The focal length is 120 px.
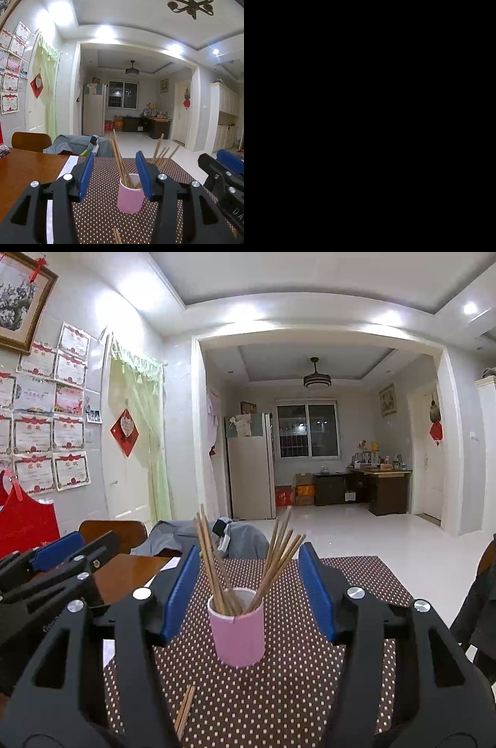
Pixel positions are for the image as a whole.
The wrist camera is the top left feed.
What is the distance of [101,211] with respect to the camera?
0.26 metres

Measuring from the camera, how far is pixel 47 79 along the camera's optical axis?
5.291 feet

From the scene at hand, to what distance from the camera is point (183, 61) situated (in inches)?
93.39

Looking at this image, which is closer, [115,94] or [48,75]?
[48,75]

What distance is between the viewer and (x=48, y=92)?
5.970ft

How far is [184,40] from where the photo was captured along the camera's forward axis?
1.75 meters

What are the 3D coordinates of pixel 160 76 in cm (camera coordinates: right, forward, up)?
(162.2, 440.0, 190.7)

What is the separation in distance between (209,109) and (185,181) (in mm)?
3117

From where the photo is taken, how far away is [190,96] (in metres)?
3.04

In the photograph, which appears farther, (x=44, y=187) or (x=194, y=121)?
(x=194, y=121)

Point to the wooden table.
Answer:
(10,178)

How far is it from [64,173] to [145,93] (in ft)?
16.03

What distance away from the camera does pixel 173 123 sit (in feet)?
11.86

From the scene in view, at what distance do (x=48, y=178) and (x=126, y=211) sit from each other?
0.34 m

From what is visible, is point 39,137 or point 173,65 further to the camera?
point 173,65

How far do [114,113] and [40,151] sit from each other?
423.9 cm

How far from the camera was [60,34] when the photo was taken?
156.3 centimetres

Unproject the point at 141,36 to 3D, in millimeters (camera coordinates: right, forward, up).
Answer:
(432, 1857, 1747)
